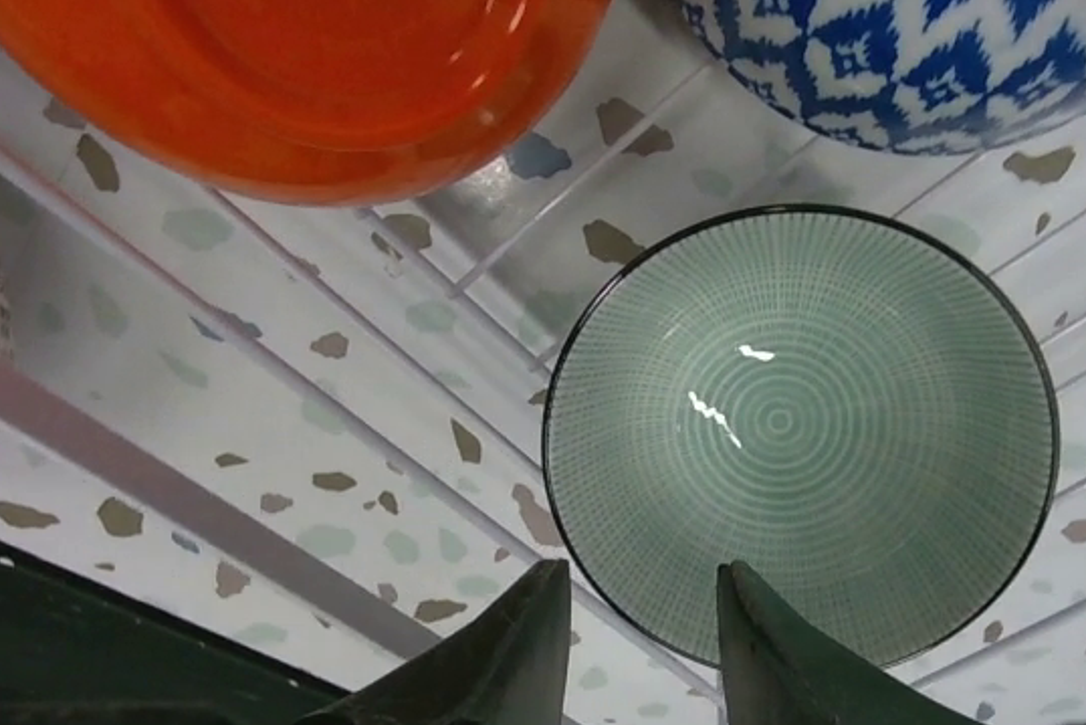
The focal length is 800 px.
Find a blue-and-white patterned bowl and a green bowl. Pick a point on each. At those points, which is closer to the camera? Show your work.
Blue-and-white patterned bowl: at (895, 65), depth ≈ 12.0 cm
Green bowl: at (800, 394), depth ≈ 20.9 cm
Compare the depths: 12.0 < 20.9
Closer: blue-and-white patterned bowl
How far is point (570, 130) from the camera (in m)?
0.202
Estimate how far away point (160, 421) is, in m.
0.244
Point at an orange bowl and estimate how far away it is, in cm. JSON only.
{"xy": [323, 91], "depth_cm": 10.5}
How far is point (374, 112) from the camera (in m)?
0.109
